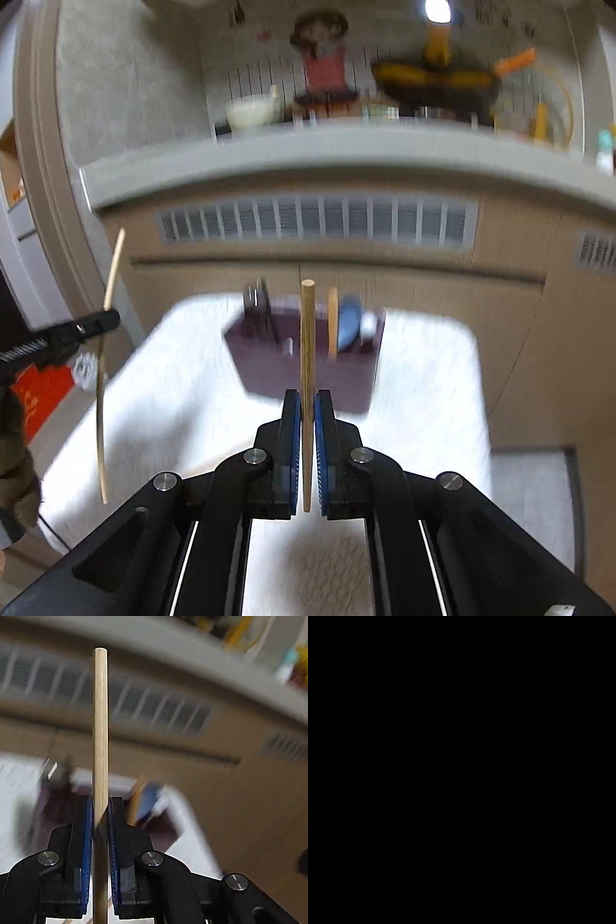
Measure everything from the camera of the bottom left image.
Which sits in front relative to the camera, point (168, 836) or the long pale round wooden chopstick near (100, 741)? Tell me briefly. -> The long pale round wooden chopstick near (100, 741), by the look of it.
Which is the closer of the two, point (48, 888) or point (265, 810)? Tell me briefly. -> The nearer one is point (48, 888).
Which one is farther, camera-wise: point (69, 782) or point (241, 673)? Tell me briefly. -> Point (241, 673) is the more distant one.
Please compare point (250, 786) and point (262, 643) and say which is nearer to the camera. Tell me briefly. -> point (250, 786)
